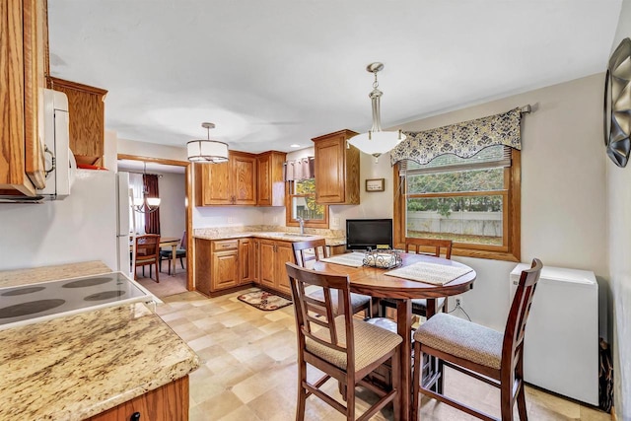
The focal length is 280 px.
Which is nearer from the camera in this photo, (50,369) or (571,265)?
(50,369)

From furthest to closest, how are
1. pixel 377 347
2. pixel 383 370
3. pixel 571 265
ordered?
pixel 571 265 → pixel 383 370 → pixel 377 347

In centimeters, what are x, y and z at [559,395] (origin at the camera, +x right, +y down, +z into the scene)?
(173, 131, 196)

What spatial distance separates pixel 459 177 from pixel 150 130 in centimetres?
371

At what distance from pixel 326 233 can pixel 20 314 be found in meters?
3.42

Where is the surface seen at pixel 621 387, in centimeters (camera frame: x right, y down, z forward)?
(162, 94, 147)

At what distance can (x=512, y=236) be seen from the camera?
101 inches

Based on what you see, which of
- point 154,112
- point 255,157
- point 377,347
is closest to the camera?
point 377,347

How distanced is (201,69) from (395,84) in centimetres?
154

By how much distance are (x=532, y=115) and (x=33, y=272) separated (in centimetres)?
390

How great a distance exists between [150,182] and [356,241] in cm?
624

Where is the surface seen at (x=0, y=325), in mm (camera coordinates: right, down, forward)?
(-1057, 387, 928)

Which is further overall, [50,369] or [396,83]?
[396,83]

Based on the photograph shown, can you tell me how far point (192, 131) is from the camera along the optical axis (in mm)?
3549

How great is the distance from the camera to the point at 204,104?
8.76 feet

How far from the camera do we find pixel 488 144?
8.51ft

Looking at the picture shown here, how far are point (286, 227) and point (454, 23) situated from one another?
3.85 metres

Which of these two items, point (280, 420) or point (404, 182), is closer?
point (280, 420)

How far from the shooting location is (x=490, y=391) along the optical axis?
79.0 inches

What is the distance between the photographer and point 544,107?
2.36 metres

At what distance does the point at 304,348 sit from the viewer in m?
1.61

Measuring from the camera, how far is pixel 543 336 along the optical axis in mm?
1994

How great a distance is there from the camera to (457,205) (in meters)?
2.96
